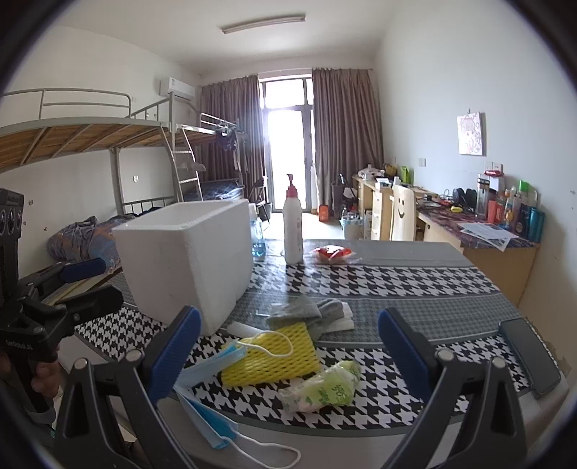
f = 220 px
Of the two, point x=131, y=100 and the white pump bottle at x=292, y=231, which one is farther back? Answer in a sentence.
As for point x=131, y=100 and the white pump bottle at x=292, y=231, the farther away is point x=131, y=100.
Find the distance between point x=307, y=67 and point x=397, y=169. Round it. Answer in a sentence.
In the real scene, point x=307, y=67 and point x=397, y=169 are separated by 239 cm, point to point.
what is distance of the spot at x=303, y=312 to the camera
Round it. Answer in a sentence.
Looking through the camera, the spot at x=303, y=312 is about 27 cm away.
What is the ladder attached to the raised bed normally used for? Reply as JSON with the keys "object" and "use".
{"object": "ladder", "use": "climbing up to and down from the upper bunk"}
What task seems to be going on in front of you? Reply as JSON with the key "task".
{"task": "tidying or sorting assorted items on a table, possibly into the white container"}
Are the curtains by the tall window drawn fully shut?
No, they are parted, and daylight is coming in between them.
